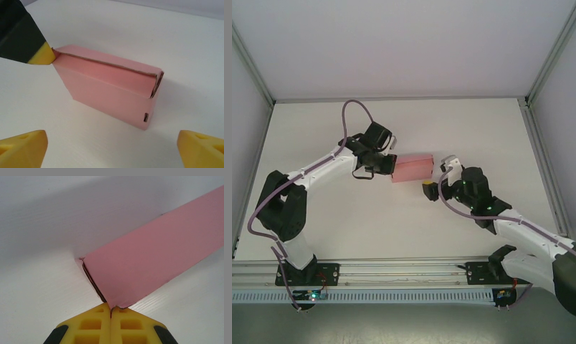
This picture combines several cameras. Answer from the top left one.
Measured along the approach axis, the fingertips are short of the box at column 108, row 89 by 3.2 inches.
